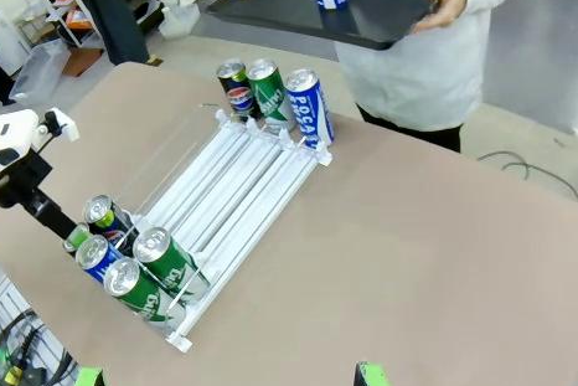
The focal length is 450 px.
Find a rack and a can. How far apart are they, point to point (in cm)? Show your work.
Rack: pixel (225, 191), depth ≈ 74.1 cm
Can: pixel (303, 85), depth ≈ 63.6 cm
Offset across the image ≈ 19.0 cm
Depth offset = 74.1 − 63.6 = 10.5 cm
Straight-line distance = √(offset across the image² + depth offset²) = √(19.0² + 10.5²) = 21.7 cm
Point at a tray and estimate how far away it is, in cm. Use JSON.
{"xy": [387, 4], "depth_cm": 59.6}
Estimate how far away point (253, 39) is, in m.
2.56
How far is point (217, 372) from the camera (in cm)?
58.0
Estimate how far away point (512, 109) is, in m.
1.70
